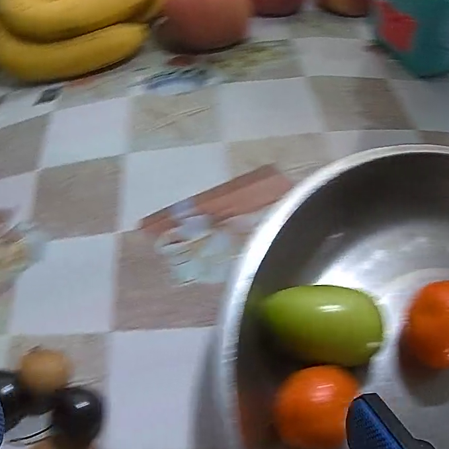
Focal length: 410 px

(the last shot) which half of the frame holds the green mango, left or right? Right.
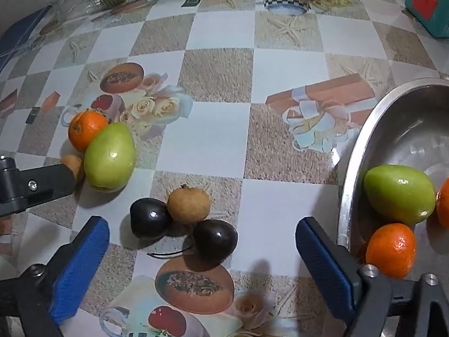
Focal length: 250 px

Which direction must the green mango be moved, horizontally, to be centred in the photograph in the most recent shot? Left.
